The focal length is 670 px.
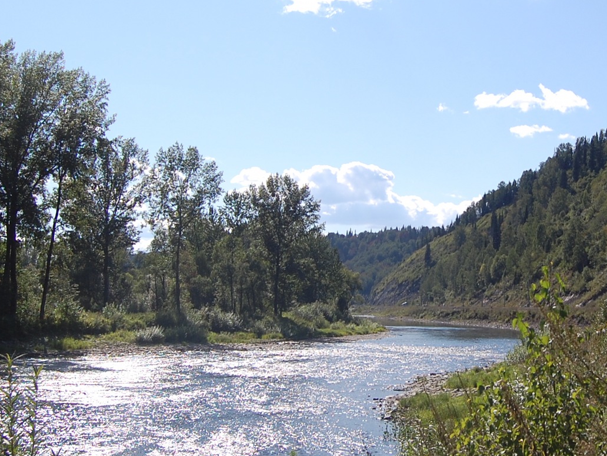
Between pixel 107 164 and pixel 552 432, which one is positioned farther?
pixel 107 164

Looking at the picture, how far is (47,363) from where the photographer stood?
3654cm

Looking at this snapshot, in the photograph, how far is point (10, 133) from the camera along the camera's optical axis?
140ft

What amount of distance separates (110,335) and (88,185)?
14146 mm

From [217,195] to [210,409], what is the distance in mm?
55203

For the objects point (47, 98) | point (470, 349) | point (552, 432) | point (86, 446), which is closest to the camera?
point (552, 432)

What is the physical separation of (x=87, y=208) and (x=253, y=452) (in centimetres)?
4627

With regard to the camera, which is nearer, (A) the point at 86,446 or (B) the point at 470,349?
(A) the point at 86,446

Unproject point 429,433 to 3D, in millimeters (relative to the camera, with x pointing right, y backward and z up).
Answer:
(1454, -7637, -2364)

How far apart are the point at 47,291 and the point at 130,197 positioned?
52.2 feet

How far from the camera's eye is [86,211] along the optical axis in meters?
60.5

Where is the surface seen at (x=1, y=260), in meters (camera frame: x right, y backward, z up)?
(-18.85, -45.63, -2.00)

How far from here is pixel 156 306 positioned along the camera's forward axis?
69630 mm

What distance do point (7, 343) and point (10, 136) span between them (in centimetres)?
1227

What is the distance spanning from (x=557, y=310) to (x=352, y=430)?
56.0ft

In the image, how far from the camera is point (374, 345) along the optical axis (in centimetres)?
6125

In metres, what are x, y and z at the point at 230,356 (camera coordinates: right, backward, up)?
(-4.80, -46.98, -8.73)

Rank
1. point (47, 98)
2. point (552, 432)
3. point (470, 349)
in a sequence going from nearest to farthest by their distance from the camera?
1. point (552, 432)
2. point (47, 98)
3. point (470, 349)

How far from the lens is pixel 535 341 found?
628 centimetres

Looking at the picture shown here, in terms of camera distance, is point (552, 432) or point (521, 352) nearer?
point (552, 432)

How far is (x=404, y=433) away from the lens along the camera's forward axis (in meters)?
12.1

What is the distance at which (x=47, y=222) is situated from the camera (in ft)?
160

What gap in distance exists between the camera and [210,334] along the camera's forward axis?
59622 mm
